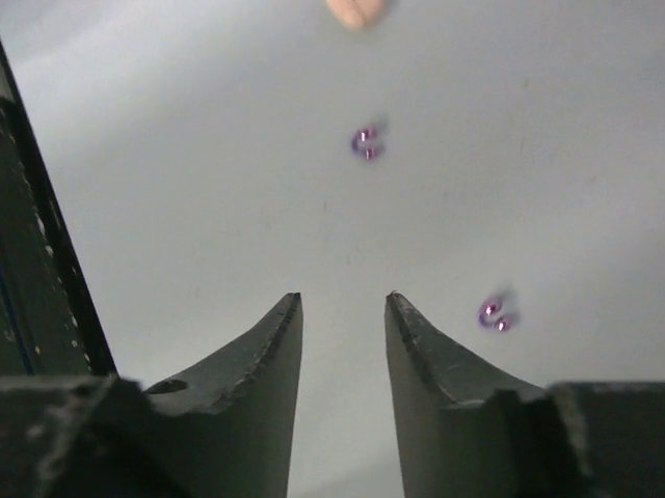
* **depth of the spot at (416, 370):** 8.9 cm
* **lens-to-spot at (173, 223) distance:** 43.1 cm
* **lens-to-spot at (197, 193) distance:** 43.0 cm
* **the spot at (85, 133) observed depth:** 45.2 cm
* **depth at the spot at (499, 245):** 38.8 cm
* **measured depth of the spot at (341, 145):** 41.5 cm
